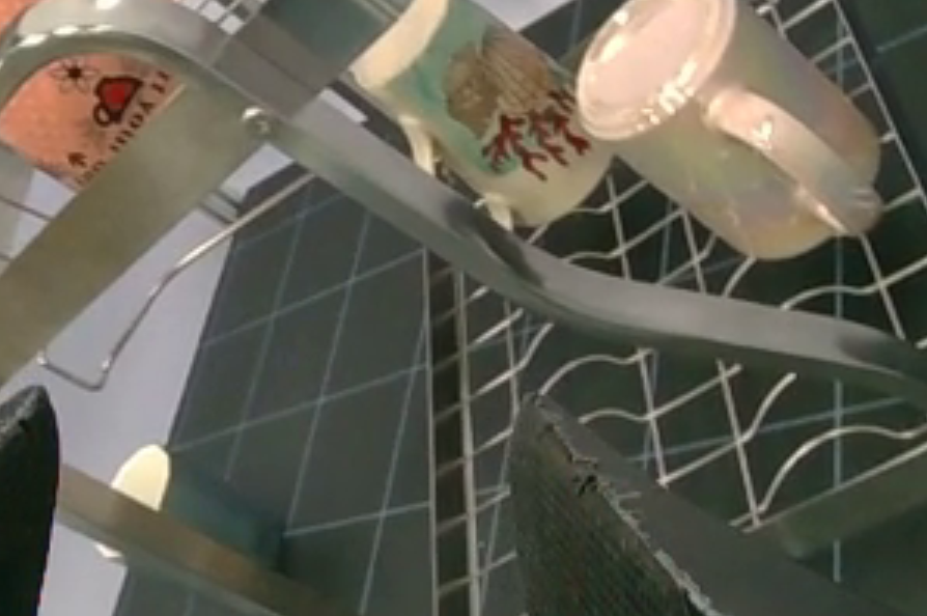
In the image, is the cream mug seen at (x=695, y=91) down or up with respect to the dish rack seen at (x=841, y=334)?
up

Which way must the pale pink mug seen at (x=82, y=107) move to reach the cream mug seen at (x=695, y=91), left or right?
right

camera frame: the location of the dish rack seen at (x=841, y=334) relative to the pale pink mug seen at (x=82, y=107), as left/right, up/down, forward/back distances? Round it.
10 in right, 3 in down, 2 in back

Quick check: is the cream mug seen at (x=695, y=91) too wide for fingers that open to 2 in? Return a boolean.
true

